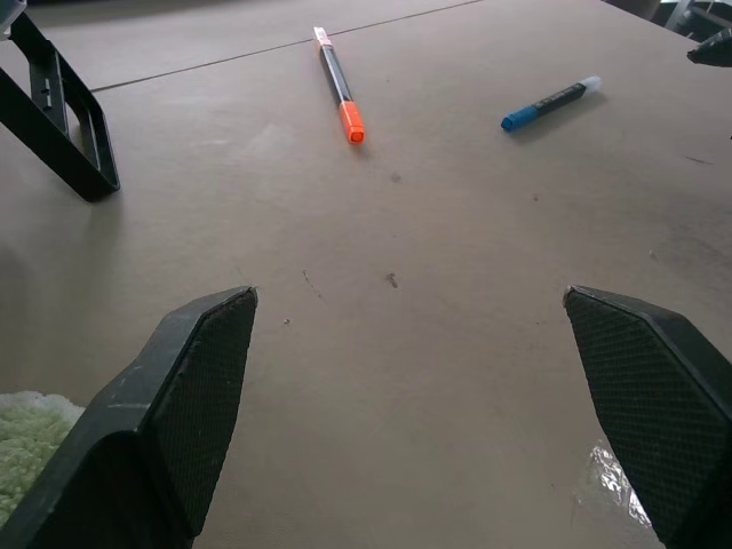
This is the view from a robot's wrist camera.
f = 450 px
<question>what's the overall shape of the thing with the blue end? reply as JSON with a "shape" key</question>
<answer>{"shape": "long thin cylinder"}</answer>
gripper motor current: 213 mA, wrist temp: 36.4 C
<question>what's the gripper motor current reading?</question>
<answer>The gripper motor current is 213 mA.</answer>
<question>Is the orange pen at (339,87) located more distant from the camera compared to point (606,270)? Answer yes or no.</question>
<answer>yes</answer>
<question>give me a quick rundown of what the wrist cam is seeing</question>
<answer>The open gripper is over a grayish-brown surface with a few small marks on it. Two markers lie further back, one with an orange end and one with a blue end. There's also a black frame-like part at the upper left, something fuzzy and pale green at the lower left, and a bit of clear crinkly plastic at the lower right.</answer>
